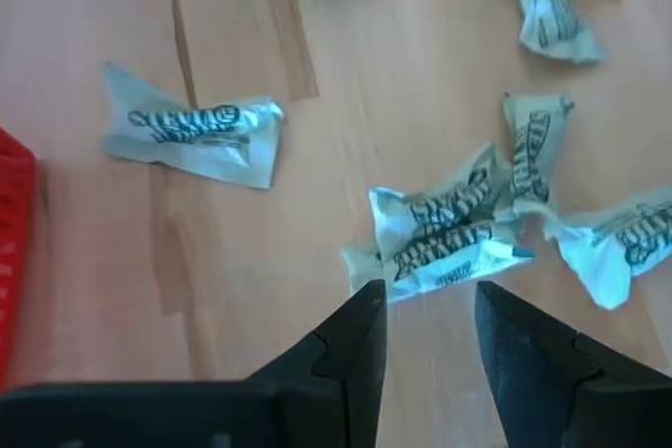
(1) If this image were spun half a turn, would the gripper appear right of the crinkled packet at [215, 142]?
Solution: no
(2) Would pulling the crinkled packet at [215, 142] to the left bring it closer to the centre of the photo?
Solution: no
